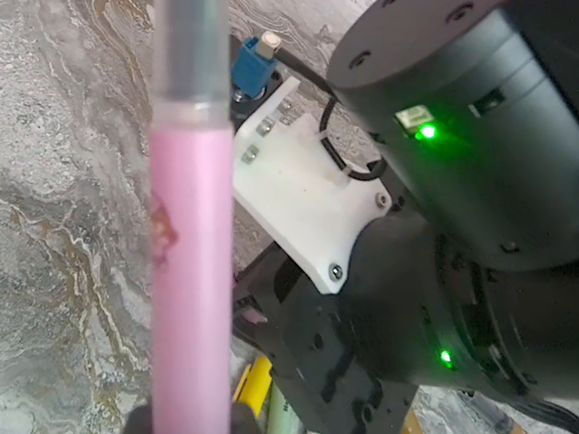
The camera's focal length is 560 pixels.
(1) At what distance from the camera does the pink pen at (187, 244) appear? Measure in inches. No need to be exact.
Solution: about 3 inches
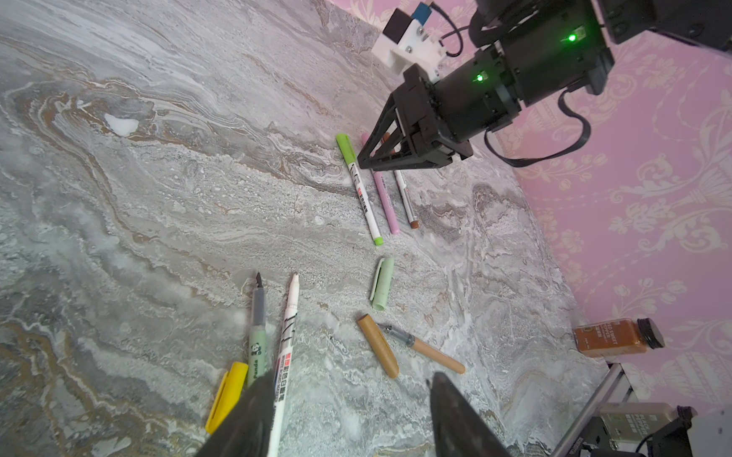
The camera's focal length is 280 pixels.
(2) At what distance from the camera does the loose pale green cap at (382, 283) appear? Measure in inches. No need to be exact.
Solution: about 12 inches
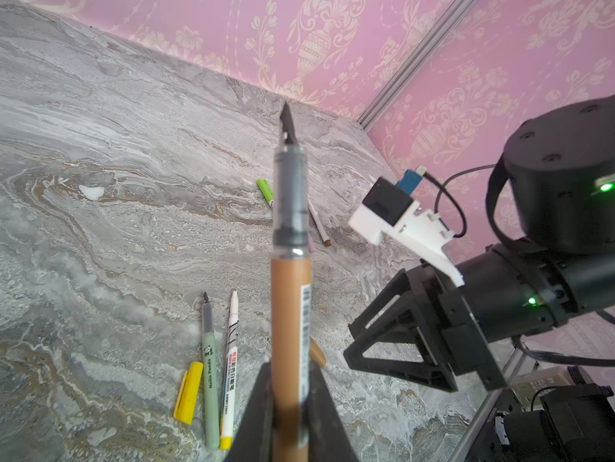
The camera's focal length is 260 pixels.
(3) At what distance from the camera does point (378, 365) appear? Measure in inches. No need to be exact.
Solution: about 8 inches
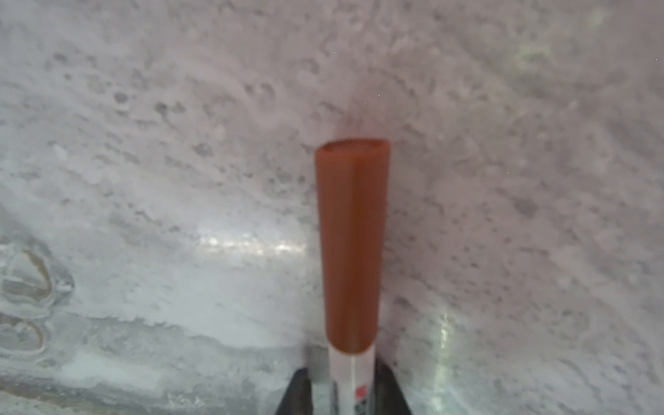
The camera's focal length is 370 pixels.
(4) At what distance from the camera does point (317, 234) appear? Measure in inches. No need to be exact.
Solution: about 3 inches
